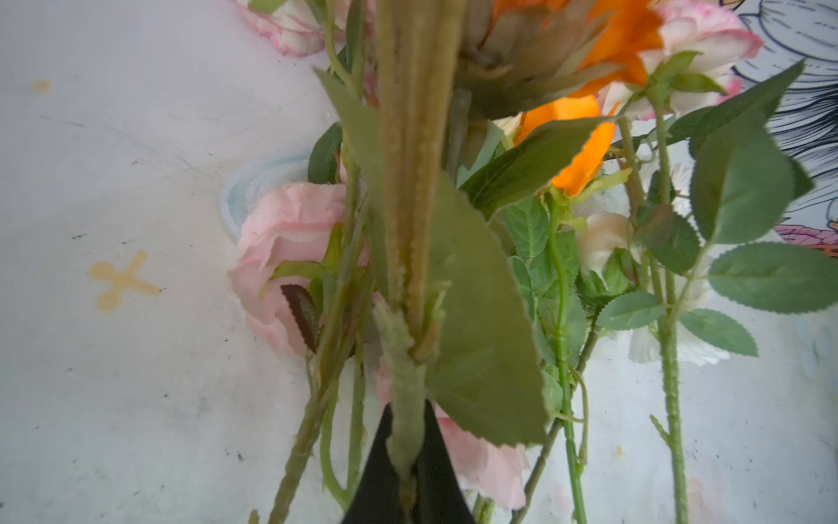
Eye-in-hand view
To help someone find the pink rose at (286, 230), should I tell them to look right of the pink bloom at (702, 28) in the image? No.
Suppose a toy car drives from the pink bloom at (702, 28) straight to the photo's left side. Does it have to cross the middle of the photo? Yes.
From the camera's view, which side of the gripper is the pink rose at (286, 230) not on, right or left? Right.
